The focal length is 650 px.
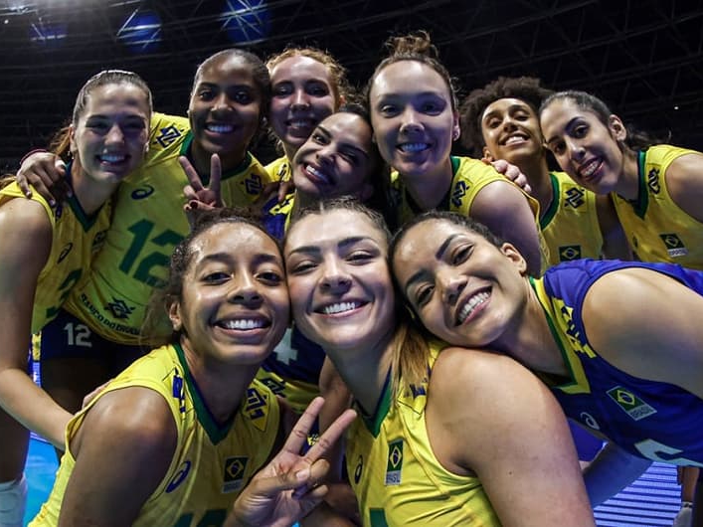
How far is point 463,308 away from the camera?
181cm

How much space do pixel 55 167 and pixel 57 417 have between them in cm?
108

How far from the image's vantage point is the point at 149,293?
307 centimetres

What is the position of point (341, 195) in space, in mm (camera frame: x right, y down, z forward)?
(-40, -274, 2629)

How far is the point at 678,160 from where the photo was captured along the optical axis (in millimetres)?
3075

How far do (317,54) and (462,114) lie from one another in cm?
118

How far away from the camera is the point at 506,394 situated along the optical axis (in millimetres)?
1573

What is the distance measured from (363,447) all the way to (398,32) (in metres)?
11.5

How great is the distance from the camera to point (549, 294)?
179 centimetres

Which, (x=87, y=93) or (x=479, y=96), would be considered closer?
(x=87, y=93)

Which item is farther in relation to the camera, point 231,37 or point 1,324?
point 231,37

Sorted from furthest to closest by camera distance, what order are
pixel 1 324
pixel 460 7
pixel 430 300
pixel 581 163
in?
pixel 460 7 > pixel 581 163 > pixel 1 324 > pixel 430 300

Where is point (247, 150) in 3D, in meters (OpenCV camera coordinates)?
(-0.50, -0.55, 3.17)

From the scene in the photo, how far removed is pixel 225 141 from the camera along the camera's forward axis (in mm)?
2959

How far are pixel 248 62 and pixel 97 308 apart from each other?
1.35 m

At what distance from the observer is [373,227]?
83.2 inches

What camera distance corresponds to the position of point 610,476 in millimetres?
2905

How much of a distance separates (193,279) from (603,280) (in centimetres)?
122

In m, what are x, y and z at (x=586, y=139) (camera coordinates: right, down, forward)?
(1.16, -0.61, 3.19)

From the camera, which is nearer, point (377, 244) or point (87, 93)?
point (377, 244)

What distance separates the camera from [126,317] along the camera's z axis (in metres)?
3.11

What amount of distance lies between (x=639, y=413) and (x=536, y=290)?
0.43 m

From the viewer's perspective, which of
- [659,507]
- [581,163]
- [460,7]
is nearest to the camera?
[581,163]
